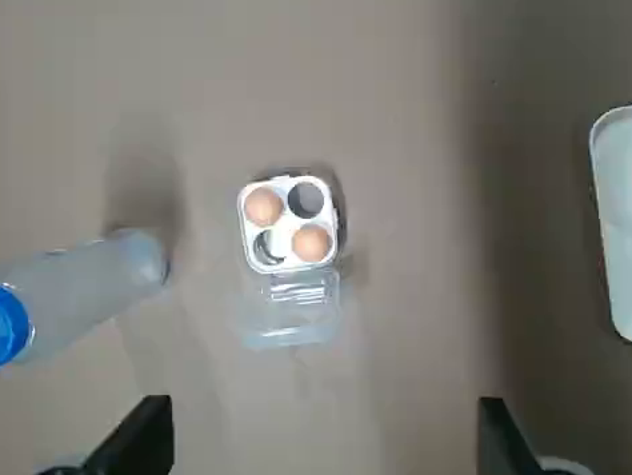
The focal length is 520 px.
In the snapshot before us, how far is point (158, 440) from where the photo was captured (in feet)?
0.44

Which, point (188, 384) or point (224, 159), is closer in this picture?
point (224, 159)

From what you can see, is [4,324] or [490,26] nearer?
[4,324]

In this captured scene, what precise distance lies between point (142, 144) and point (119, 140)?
0.089ft

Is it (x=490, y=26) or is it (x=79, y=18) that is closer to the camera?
(x=490, y=26)

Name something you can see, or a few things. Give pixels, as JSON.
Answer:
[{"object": "clear egg carton", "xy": [291, 224]}]

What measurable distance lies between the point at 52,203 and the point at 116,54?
192mm

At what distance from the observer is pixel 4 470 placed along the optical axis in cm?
69.1

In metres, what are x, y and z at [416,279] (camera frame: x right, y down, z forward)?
(0.117, 0.049, 0.593)

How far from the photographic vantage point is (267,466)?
2.124 feet

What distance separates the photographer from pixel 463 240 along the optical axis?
0.58 m

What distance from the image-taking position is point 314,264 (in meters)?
0.57

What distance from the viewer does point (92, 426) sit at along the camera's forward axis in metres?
0.67

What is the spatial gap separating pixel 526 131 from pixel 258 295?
351 millimetres

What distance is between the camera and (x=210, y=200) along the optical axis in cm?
61.2

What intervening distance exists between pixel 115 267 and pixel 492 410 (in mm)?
472

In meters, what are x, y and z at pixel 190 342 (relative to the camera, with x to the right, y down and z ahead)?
(-0.151, 0.127, 0.639)

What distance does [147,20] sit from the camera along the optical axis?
0.59m
